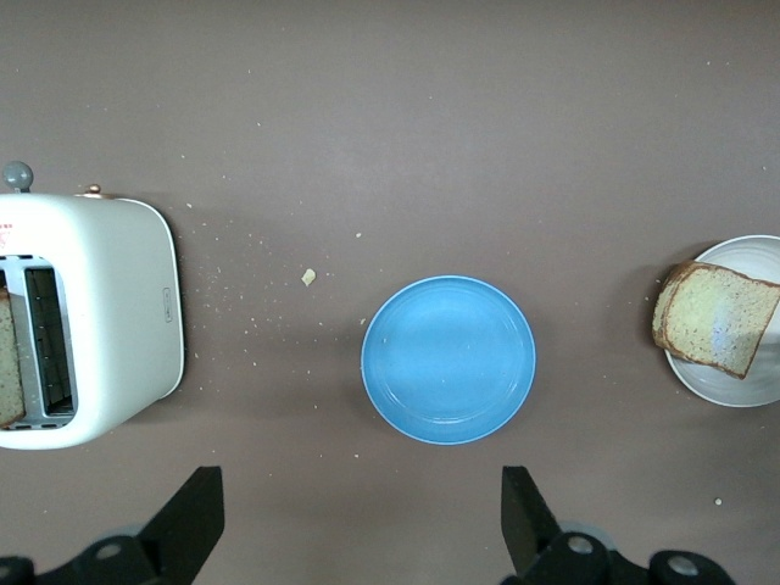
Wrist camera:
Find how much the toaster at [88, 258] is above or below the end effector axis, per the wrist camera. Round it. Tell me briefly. Should be 7 centimetres up.
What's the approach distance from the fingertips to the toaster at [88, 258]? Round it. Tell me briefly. Approx. 23 centimetres.
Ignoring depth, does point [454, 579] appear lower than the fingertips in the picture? Yes.
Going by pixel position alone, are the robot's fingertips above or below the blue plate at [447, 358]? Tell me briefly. The robot's fingertips appear below the blue plate at [447, 358] in the photo.
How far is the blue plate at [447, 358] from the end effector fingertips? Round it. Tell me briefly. 40 centimetres from the fingertips.
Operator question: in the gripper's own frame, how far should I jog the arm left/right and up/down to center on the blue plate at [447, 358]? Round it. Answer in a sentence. It's 7 centimetres right and 4 centimetres down in the gripper's frame.
